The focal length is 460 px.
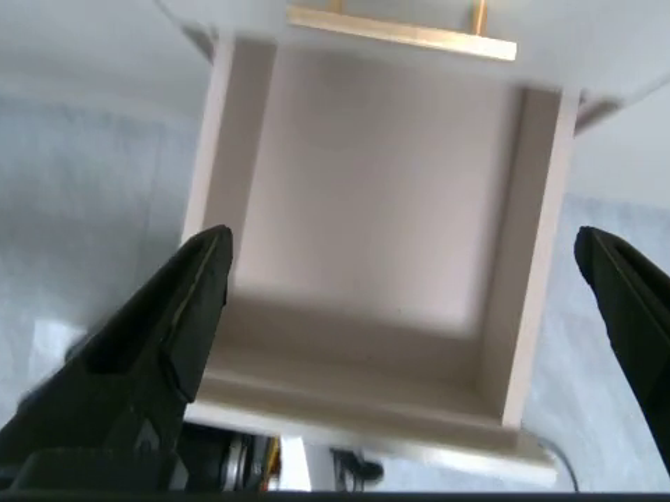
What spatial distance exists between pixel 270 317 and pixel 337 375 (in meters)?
0.120

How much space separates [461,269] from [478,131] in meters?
0.175

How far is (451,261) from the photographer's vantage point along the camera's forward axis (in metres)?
0.575

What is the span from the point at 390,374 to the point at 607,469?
606mm

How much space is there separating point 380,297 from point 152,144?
0.641 metres

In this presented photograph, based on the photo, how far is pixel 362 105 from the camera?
57.5 centimetres

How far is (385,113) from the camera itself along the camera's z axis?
22.48 inches

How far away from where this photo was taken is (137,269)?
993 mm

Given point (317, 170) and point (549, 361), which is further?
point (549, 361)

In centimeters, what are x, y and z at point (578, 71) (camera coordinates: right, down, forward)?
(17.9, -13.2, 31.9)

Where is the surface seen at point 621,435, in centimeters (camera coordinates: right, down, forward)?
(57.1, 36.9, 85.5)

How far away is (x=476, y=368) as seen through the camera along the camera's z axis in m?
0.577

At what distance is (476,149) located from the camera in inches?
21.98

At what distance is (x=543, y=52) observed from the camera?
0.299 meters

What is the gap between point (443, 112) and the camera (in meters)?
0.559

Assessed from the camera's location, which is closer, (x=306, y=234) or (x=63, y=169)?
(x=306, y=234)

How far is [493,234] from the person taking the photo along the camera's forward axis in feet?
1.845

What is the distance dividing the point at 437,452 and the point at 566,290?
1.970 feet

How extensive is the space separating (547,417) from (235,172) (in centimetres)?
76.5

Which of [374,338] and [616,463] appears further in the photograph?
[616,463]

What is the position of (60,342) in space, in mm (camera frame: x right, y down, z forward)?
(-593, 199, 1038)
